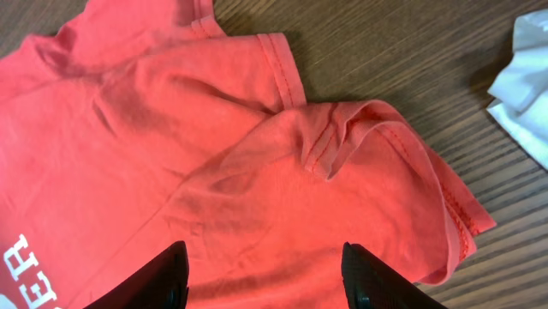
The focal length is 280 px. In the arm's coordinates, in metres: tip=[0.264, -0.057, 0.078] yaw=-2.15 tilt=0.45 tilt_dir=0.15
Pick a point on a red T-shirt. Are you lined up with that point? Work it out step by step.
Red T-shirt: pixel (343, 163)
Spot straight below the gripper: (314, 194)
Offset right in the picture: about 0.019 m
Offset up in the picture: about 0.023 m
Picture right, in the arm's axes = (cos(yaw), sin(yaw)) = (cos(-2.15), sin(-2.15)) = (-0.547, -0.837)
Picture up, in the arm's axes = (-sin(yaw), cos(yaw)) = (0.837, -0.547)
Move = offset right * picture right + offset up * picture up = 0.019 * (-0.547, -0.837) + 0.023 * (0.837, -0.547) = (0.009, -0.028) m
Target = tip + move = (0.264, -0.057) + (0.009, -0.028) = (0.273, -0.085) m
Length of the move = sqrt(0.009^2 + (-0.028)^2) = 0.029 m
Lined up (within 0.02 m)? 0.029 >= 0.02, so no
